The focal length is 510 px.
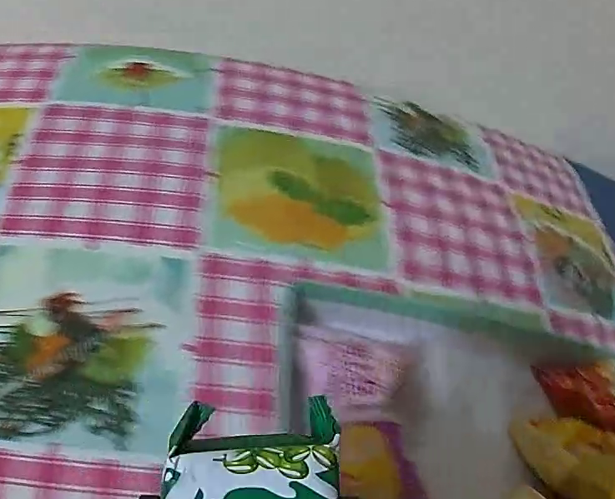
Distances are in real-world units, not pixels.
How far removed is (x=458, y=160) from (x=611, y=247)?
0.18 m

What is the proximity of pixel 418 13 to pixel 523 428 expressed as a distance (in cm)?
33.7

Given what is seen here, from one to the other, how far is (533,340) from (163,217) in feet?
0.79

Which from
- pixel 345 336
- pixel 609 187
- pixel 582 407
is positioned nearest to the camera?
pixel 345 336

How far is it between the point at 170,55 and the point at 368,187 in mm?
195

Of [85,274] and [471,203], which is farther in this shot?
[471,203]

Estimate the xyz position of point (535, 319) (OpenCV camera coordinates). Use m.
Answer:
(0.161, 0.041, 0.336)

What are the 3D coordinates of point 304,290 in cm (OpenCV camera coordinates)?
(-0.1, 2.1, 25.8)

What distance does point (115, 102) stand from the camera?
13.61 inches

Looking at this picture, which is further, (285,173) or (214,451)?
(285,173)

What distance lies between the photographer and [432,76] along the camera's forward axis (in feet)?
1.47

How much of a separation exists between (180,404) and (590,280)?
343mm

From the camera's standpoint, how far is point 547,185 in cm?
45.6

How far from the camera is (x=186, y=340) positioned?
0.818ft

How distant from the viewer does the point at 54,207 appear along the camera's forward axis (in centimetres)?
27.8

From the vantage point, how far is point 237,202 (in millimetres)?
316

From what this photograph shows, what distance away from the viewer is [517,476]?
0.25 meters

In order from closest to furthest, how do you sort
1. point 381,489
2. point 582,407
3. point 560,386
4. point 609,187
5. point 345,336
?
point 381,489, point 345,336, point 582,407, point 560,386, point 609,187

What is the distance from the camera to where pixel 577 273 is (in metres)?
0.39

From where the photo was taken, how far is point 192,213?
0.30 m

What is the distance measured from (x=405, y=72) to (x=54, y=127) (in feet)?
0.97

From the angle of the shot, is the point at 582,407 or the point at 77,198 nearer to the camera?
the point at 582,407

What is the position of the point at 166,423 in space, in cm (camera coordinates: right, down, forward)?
(-6.4, 7.8, 21.7)
